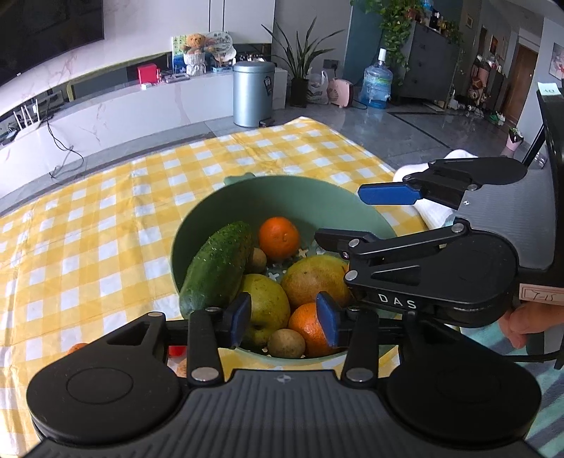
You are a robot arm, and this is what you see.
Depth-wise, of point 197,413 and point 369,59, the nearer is point 197,413.
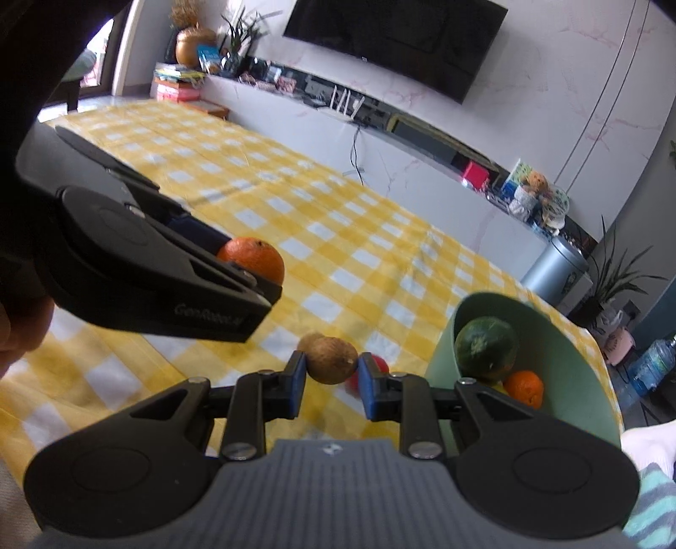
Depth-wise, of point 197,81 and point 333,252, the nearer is point 333,252.
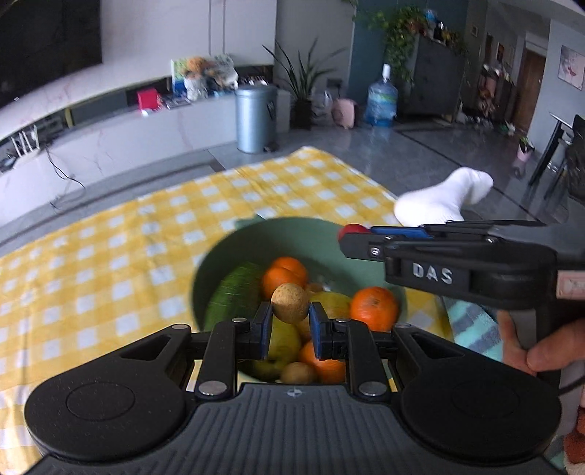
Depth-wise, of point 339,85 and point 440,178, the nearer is point 440,178.
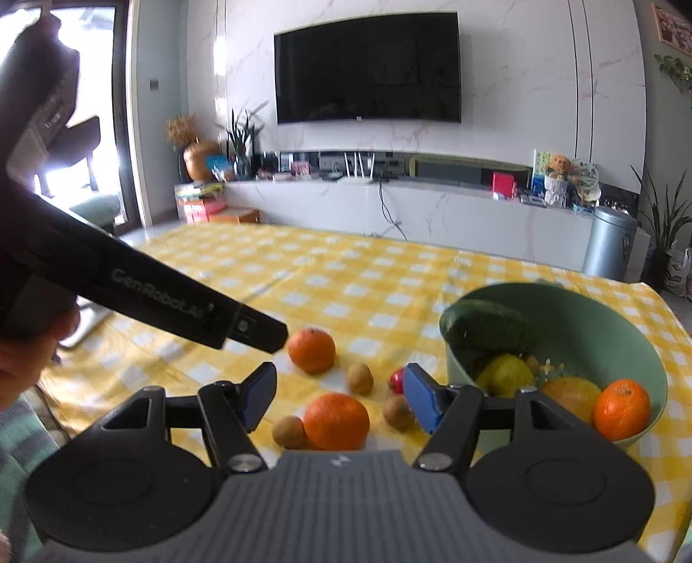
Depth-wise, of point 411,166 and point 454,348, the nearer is point 454,348.
